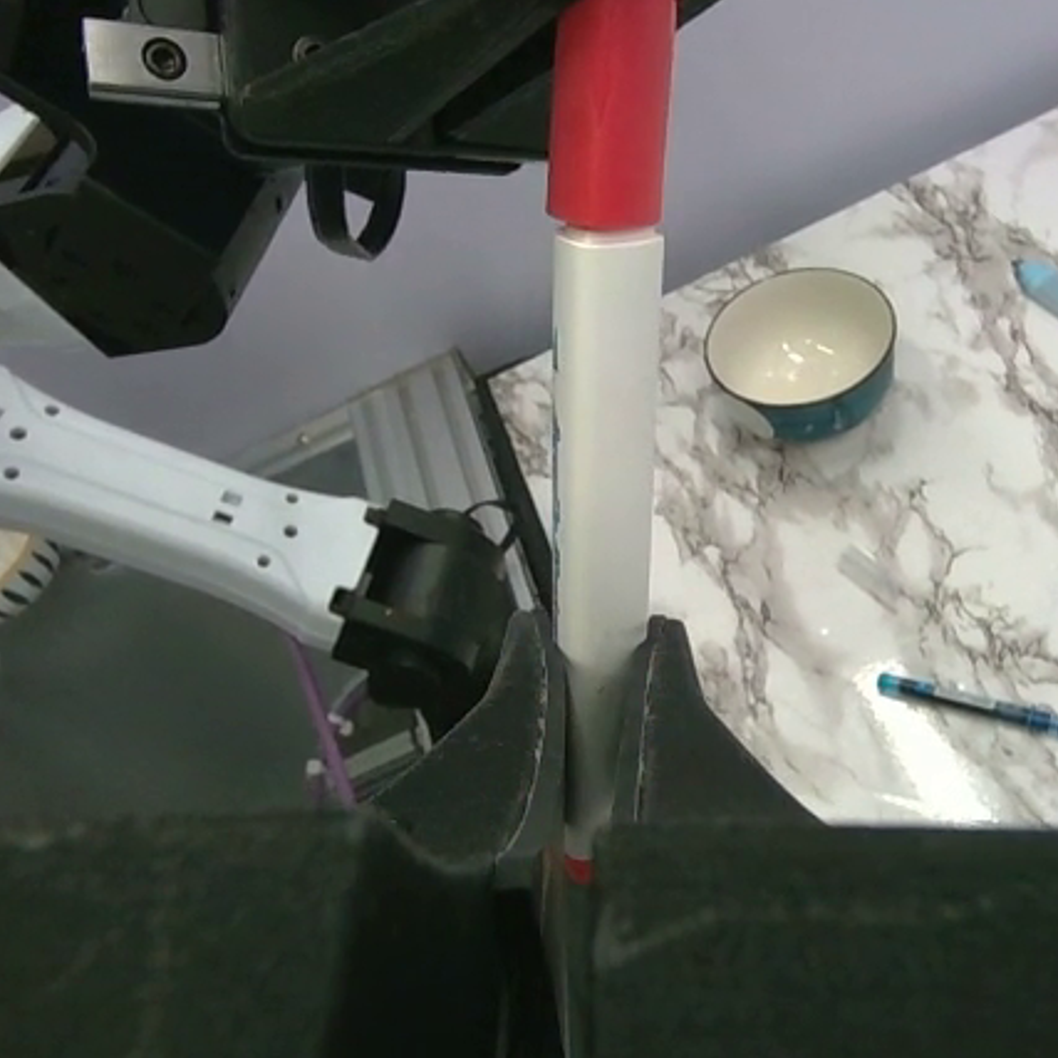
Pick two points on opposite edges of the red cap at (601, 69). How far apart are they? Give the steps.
Real size ~ 1.2 cm
Edges: (557, 67), (670, 74)
Size in the image = sqrt((670 - 557)**2 + (74 - 67)**2) = 113 px
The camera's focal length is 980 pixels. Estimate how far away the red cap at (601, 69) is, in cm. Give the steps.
Depth = focal length * real size / size in the image = 980 * 1.2 / 113 = 10.4 cm
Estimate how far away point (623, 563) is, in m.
0.119
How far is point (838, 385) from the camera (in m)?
0.601
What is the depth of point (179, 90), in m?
0.139
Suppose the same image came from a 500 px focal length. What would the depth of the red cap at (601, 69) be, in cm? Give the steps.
Depth = focal length * real size / size in the image = 500 * 1.2 / 113 = 5.3 cm
